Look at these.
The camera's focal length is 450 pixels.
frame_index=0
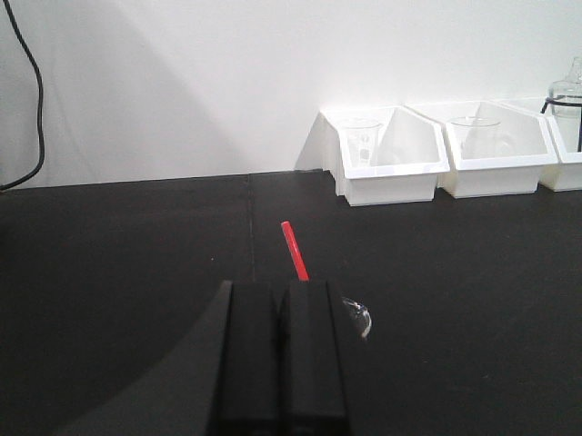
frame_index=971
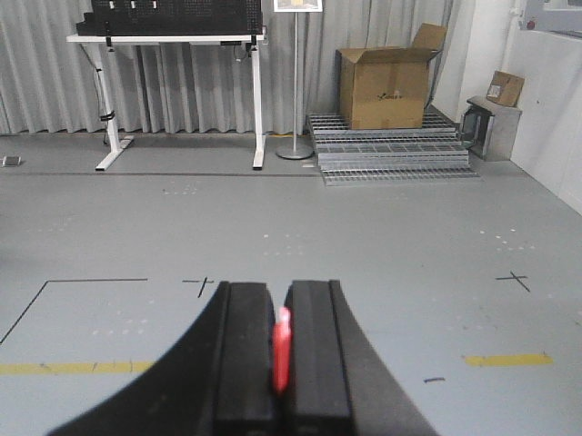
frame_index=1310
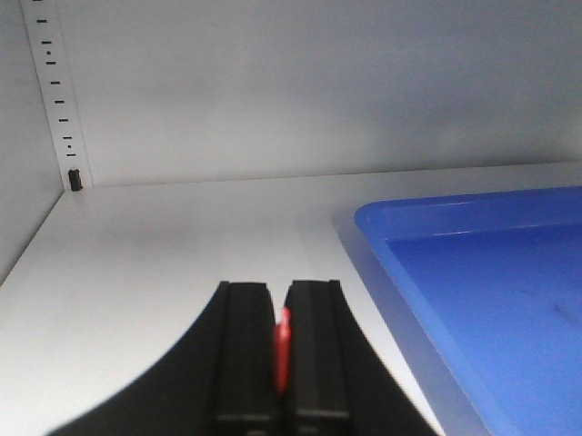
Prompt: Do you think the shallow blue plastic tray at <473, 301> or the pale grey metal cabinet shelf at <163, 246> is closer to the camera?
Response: shallow blue plastic tray

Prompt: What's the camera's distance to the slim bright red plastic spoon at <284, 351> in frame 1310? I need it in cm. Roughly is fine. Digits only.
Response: 9

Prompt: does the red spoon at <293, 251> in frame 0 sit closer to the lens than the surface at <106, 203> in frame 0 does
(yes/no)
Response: yes

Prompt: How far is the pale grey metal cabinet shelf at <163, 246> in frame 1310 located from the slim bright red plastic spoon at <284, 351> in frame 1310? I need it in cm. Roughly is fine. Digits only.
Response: 34

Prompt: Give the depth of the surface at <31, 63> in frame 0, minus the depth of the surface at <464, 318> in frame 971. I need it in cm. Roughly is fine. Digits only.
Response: -88

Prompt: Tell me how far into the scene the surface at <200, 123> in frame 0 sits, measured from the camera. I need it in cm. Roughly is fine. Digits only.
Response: 83

